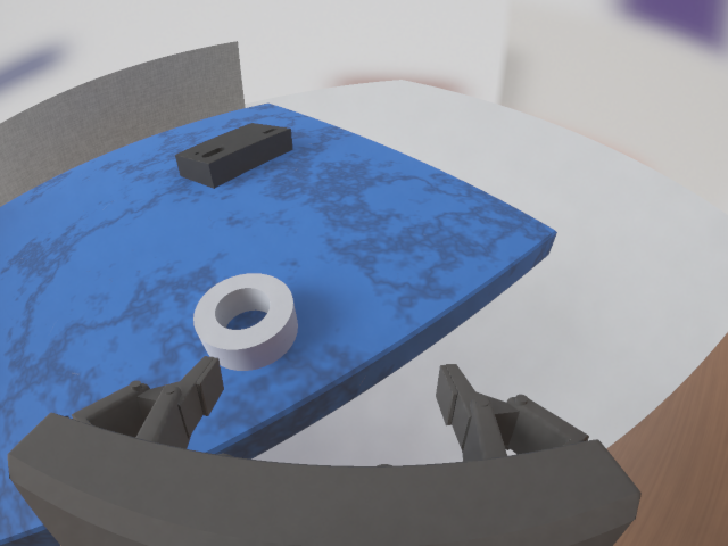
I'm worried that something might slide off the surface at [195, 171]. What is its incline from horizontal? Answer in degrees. 90
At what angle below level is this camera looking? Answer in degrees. 41
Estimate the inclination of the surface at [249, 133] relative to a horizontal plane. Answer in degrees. 0
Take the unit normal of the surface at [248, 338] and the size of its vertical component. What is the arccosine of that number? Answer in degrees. 0
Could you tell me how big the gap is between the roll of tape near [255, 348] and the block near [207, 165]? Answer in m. 0.182
